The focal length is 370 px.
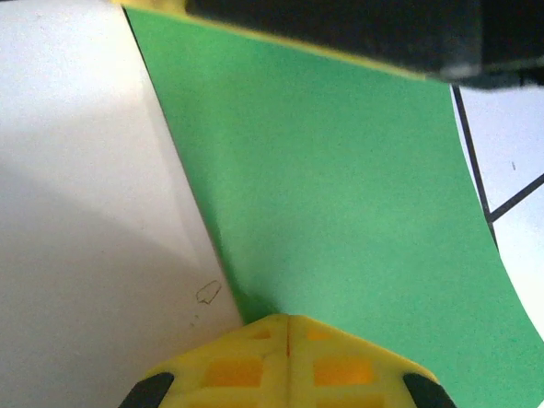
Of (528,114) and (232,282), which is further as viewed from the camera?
(528,114)

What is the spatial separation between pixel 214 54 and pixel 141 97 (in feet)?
0.061

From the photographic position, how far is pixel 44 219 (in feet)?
0.213

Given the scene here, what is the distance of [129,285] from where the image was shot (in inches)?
2.83

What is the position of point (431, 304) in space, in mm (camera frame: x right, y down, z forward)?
(51, 32, 114)

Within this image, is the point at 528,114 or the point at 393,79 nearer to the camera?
the point at 393,79

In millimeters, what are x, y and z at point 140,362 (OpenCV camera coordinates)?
(-26, 32, 73)

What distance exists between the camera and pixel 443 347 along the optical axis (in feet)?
0.386

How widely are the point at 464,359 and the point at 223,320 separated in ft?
0.301

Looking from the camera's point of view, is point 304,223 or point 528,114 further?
point 528,114

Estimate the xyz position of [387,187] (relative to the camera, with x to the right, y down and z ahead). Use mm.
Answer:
(33, -5, 104)

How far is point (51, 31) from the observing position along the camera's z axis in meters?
0.065

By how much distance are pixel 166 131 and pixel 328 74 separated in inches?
1.74

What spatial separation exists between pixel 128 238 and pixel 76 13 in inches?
1.68

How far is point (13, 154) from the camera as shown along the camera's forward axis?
62 millimetres

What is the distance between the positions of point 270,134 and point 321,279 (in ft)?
0.128

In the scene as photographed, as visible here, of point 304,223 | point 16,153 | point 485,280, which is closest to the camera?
point 16,153

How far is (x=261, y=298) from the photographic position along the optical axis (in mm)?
86

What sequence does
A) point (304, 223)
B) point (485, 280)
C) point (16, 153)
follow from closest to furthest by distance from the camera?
point (16, 153) < point (304, 223) < point (485, 280)

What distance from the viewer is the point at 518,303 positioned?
5.47 inches

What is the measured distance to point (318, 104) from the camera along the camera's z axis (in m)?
0.091

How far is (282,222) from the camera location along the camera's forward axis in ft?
0.286
